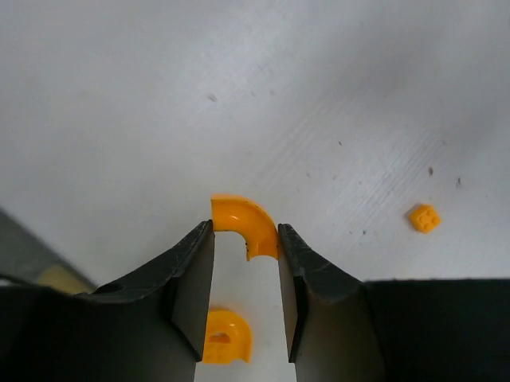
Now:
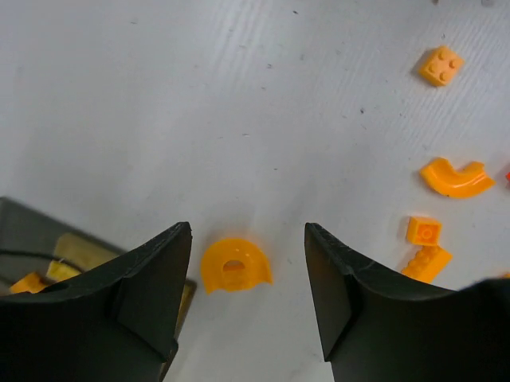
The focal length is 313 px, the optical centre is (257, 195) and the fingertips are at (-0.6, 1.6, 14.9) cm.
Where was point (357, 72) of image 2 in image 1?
[368, 202]
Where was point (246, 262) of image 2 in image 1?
[232, 337]
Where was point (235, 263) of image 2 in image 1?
[222, 336]
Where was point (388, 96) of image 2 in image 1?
[385, 226]
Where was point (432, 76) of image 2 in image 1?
[418, 224]
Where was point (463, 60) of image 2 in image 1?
[441, 221]
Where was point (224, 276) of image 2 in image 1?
[207, 347]
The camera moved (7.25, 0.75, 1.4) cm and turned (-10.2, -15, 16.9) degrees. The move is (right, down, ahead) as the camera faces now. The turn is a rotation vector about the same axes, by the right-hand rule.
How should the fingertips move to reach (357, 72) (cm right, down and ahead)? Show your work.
Match in image 1: (368, 202)
Lens distortion: small
Without the rotation = (368, 202) rotated by (10.2, 15, -16.9) degrees = (463, 91)
Parallax in x = 463 - 357 = 106 px
Pixels from centre = 463 - 257 = 206 px
Depth = (focal length · move right - pixels from centre · move ahead) / parallax = (313 · 7.25 - 206 · 1.4) / 106 = (2269.25 - 288.4) / 106 = 1980.85 / 106 = 18.7 cm
Right of the camera = (x - centre x) · depth / focal length = (357 - 257) · 18.7 / 313 = 6.0 cm
Down from the camera = (y - centre y) · depth / focal length = (72 - 195) · 18.7 / 313 = -7.3 cm
Offset = (right, down, depth) - fingertips = (6.0, -7.3, 18.7) - (-0.6, 1.6, 14.9) = (6.6, -8.9, 3.8) cm
Between the fingers? no
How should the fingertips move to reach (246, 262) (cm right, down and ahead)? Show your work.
Match in image 1: (232, 337)
Lens distortion: small
Without the rotation = (232, 337) rotated by (10.2, 15, -16.9) degrees = (346, 267)
Parallax in x = 346 - 246 = 100 px
Pixels from centre = 346 - 257 = 89 px
Depth = (focal length · move right - pixels from centre · move ahead) / parallax = (313 · 7.25 - 89 · 1.4) / 100 = (2269.25 - 124.6) / 100 = 2144.65 / 100 = 21.4 cm
Right of the camera = (x - centre x) · depth / focal length = (246 - 257) · 21.4 / 313 = -0.8 cm
Down from the camera = (y - centre y) · depth / focal length = (262 - 195) · 21.4 / 313 = 4.6 cm
Offset = (right, down, depth) - fingertips = (-0.8, 4.6, 21.4) - (-0.6, 1.6, 14.9) = (-0.2, 3.0, 6.5) cm
Between the fingers? no
